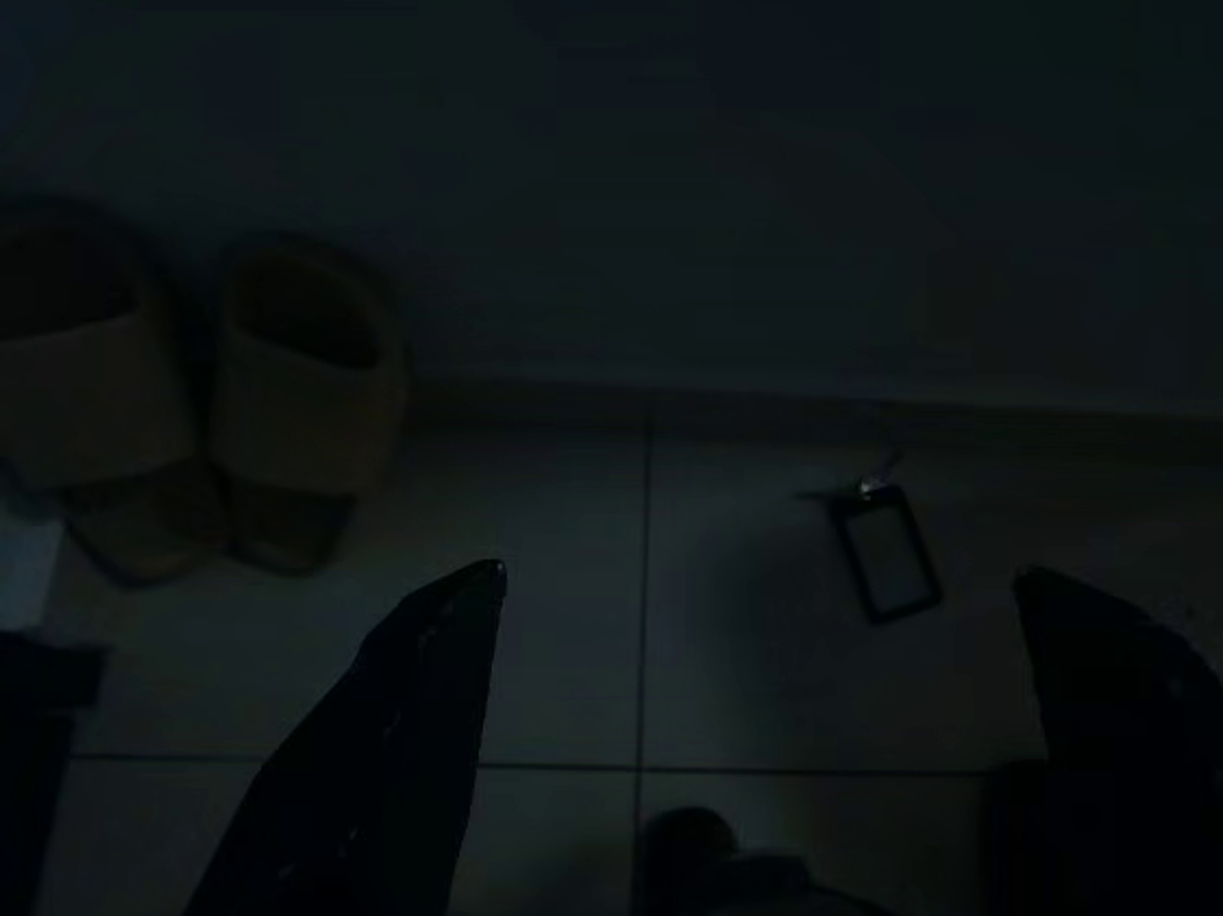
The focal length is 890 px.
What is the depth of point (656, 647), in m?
0.672
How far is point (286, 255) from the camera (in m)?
0.474
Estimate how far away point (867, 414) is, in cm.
68.0
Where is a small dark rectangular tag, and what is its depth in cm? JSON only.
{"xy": [891, 553], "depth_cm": 71.6}
